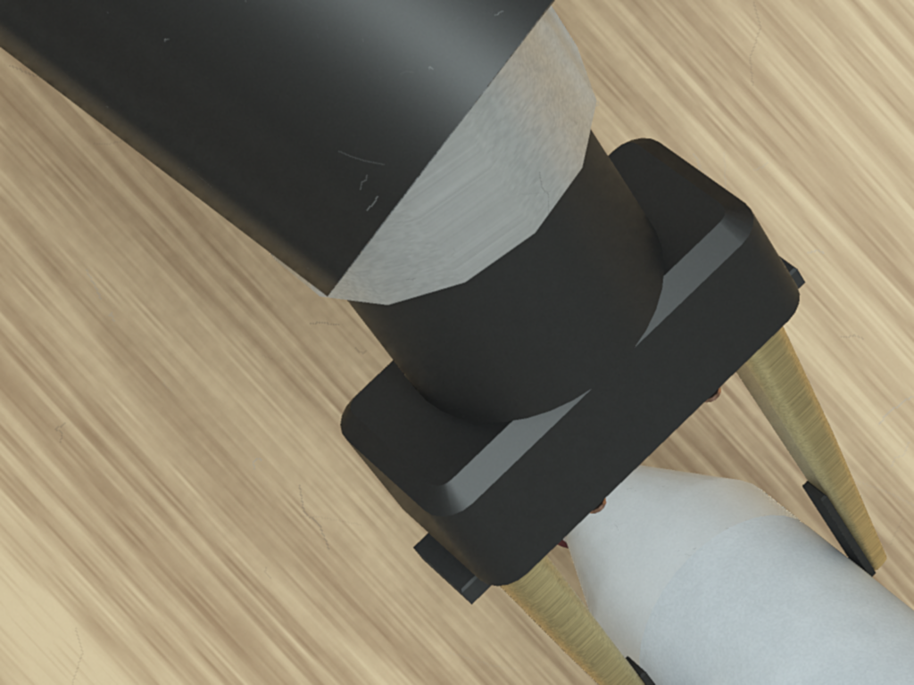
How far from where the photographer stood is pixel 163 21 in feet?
1.890

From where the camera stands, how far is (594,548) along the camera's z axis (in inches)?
32.35

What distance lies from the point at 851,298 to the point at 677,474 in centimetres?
15.8

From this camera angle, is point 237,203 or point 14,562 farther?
point 14,562

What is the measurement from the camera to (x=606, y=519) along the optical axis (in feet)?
2.700

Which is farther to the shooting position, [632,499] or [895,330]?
[895,330]

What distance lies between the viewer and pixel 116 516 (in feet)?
3.190

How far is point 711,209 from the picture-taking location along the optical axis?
69.8 cm

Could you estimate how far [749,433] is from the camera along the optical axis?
3.183 feet

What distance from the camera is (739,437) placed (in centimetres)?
97.0

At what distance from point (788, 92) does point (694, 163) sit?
33 millimetres

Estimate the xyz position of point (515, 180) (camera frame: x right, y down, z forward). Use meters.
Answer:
(0.011, -0.030, 0.631)

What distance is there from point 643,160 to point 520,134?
0.090 m

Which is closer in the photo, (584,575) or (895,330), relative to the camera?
(584,575)

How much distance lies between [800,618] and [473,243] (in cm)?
17.8

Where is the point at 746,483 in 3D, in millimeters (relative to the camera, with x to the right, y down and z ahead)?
(70, 34, 822)

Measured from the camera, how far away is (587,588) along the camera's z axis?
824 millimetres
